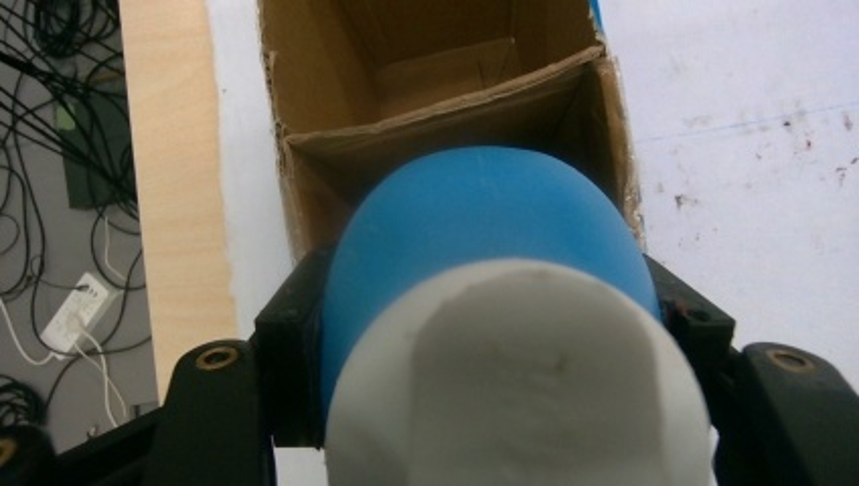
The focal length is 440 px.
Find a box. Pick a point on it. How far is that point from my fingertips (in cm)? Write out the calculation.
Where the fingertips would meet: at (467, 272), depth ≈ 11.4 cm
Box: at (406, 77), depth ≈ 29.2 cm
Ahead = object depth - fingertip depth = 29.2 - 11.4 = 17.8 cm
Right of the fingertips ≈ -2.5 cm
Down from the fingertips ≈ -11.8 cm
Total distance = √(ahead² + right² + down²) = √(17.8² + (-2.5)² + (-11.8)²) = 21.5 cm
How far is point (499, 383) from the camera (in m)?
0.055
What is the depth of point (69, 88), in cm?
106.8
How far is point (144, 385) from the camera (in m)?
1.075
